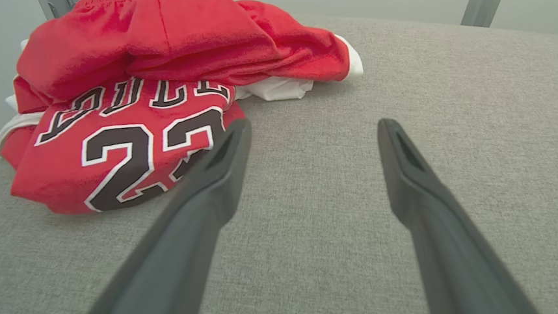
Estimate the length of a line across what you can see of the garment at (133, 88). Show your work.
True span ≈ 22.9 cm
Edge pixels: (10, 163), (272, 6)
Apparent span = √((272 - 10)² + (163 - 6)²) = 305 px
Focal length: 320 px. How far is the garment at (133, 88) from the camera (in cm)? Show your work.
Depth = focal length × true span / apparent span = 320 × 22.9 / 305 = 24.0 cm
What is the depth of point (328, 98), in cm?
30.3
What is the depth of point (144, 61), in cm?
22.3
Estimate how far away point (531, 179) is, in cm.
23.7
